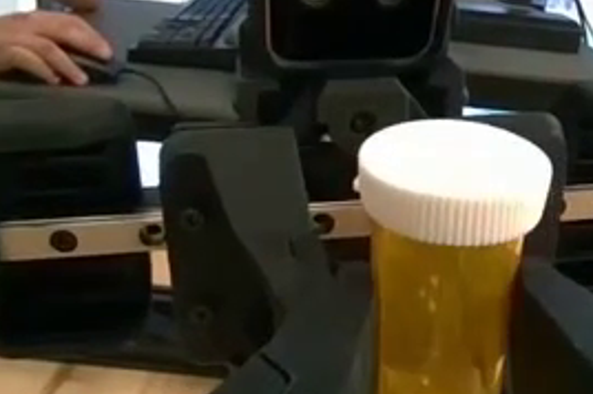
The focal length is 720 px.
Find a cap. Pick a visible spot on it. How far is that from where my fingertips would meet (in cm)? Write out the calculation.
Where the fingertips would meet: at (449, 289), depth: about 10.9 cm
Cap: at (456, 189), depth: about 9.0 cm
Forward = object depth - fingertip depth = 9.0 - 10.9 = -1.9 cm
Right of the fingertips: about -0.1 cm
Down from the fingertips: about -1.6 cm
Straight-line distance = sqrt(forward^2 + right^2 + down^2) = sqrt((-1.9)^2 + (-0.1)^2 + (-1.6)^2) = 2.5 cm
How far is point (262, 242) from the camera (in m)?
0.151
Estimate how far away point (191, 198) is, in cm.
16.2
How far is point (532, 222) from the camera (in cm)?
9.4
